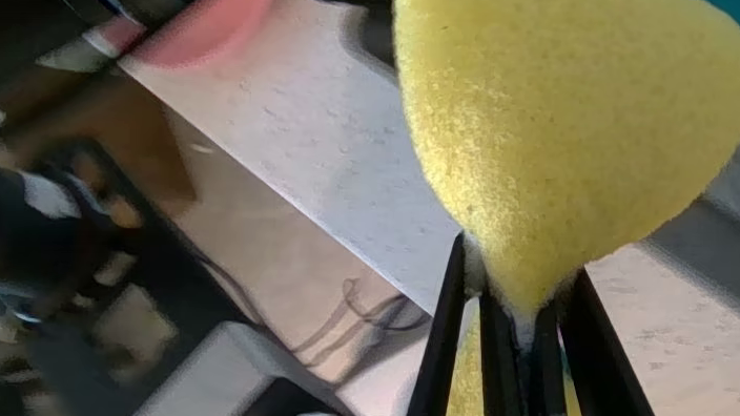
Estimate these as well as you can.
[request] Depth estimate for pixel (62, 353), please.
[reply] Along the camera's viewing axis, pixel (62, 353) is 56.9 cm out.
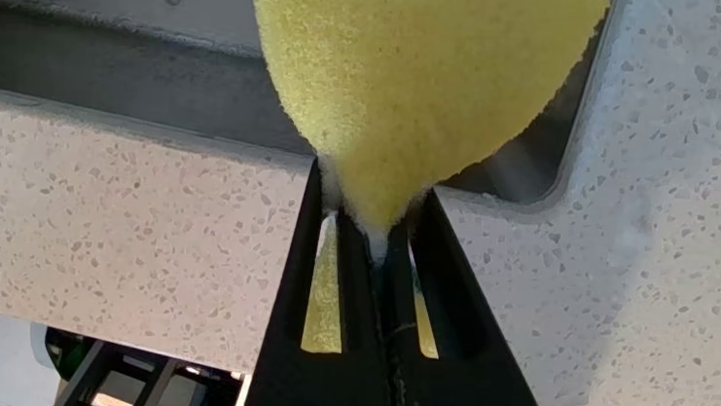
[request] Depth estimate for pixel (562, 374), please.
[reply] Along the camera's viewing axis, pixel (562, 374) is 27.8 cm out.
